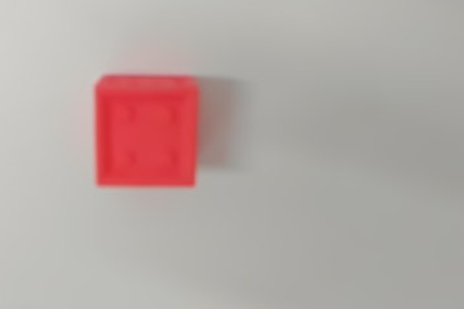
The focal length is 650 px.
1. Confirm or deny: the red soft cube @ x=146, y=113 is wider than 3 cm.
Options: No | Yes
Yes
